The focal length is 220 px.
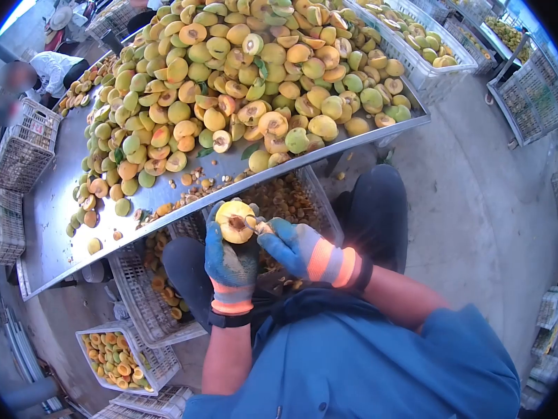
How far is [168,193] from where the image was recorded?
1.726 feet

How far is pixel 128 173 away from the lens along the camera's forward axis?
1.672 ft

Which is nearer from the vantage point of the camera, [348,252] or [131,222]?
[348,252]

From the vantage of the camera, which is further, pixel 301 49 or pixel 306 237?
pixel 301 49

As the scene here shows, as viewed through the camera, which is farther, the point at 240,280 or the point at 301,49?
the point at 301,49

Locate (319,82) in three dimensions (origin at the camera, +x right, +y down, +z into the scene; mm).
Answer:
(117, -361, 524)

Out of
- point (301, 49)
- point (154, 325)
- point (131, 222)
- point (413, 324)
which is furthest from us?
point (154, 325)

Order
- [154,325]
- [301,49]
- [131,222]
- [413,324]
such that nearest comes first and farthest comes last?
1. [413,324]
2. [301,49]
3. [131,222]
4. [154,325]

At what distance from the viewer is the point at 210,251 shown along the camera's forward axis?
31.9 centimetres

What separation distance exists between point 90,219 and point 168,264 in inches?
16.71

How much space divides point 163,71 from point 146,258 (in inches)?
32.33

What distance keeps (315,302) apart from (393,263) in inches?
7.28

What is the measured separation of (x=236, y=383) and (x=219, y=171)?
481mm

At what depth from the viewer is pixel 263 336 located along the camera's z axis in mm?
417

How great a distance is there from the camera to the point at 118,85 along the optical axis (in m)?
0.438

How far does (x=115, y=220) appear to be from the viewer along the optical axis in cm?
53.9

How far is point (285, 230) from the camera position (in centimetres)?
33.9

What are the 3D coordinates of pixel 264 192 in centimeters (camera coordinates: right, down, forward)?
(-6.0, -6.8, 87.9)

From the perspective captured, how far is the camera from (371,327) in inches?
11.05

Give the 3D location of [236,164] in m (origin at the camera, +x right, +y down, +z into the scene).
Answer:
(-0.108, -0.116, 0.531)

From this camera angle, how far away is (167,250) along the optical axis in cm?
42.3

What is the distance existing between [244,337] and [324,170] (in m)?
0.814

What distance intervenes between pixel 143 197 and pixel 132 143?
0.537 feet
